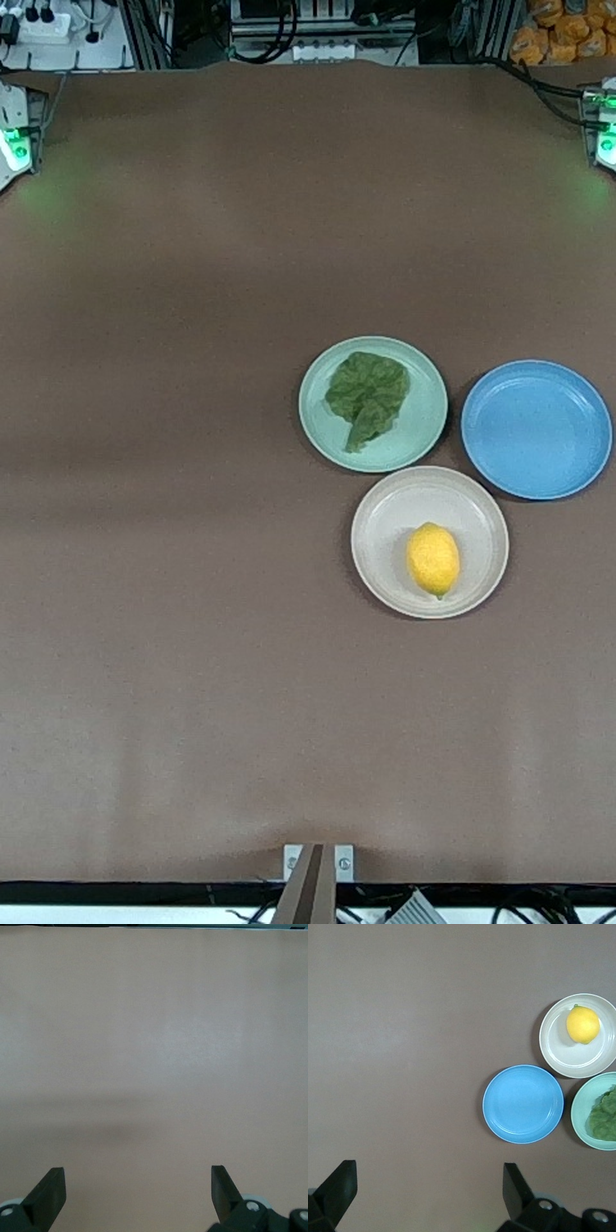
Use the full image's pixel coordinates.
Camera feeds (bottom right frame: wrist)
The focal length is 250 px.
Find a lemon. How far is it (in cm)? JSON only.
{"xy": [583, 1024], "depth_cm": 54.2}
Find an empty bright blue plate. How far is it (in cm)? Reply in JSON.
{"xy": [522, 1104], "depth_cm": 62.6}
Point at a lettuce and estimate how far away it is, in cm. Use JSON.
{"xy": [610, 1118], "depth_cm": 61.9}
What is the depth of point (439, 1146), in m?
0.655
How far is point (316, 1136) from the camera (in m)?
0.664
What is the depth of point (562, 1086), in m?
0.624
